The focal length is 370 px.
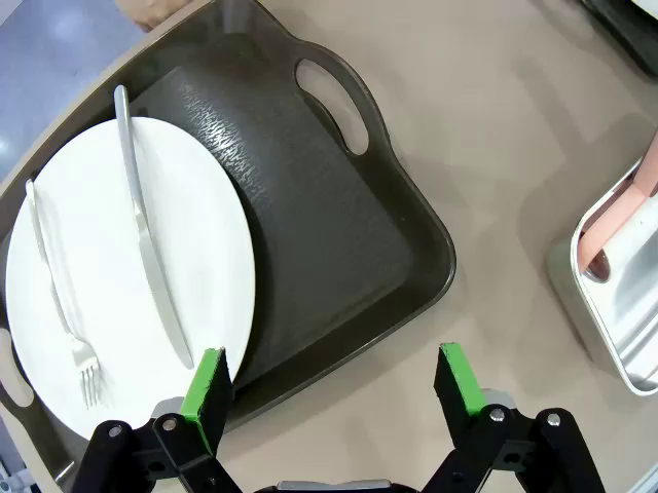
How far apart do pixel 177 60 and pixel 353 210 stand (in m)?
0.196

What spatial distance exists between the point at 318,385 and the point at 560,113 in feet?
0.886

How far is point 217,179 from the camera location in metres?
0.234

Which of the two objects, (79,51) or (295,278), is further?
(79,51)

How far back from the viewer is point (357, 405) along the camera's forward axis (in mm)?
232

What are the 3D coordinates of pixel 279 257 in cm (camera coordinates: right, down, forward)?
(-3.2, 0.3, 24.6)

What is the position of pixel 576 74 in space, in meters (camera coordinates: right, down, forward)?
(0.207, -0.148, 0.238)

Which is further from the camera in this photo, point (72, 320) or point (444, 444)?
point (72, 320)

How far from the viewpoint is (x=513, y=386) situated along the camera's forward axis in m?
0.221

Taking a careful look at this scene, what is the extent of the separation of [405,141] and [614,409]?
26.0cm

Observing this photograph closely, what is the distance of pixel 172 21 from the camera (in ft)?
0.911

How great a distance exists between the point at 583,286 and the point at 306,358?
0.171 m

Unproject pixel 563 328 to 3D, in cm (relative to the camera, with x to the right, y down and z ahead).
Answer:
(16.4, 5.3, 22.0)

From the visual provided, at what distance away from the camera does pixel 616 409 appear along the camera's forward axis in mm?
207

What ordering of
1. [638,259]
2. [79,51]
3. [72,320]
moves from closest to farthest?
[638,259], [72,320], [79,51]

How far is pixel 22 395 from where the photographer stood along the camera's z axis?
0.264m

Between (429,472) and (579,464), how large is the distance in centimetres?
18.5

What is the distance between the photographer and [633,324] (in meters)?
0.211

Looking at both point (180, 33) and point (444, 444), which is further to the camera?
point (180, 33)

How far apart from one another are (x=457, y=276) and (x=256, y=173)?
0.503ft

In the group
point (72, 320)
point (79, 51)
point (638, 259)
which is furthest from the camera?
point (79, 51)

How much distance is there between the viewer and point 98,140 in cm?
25.3

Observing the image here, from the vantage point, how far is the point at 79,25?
1.046 metres
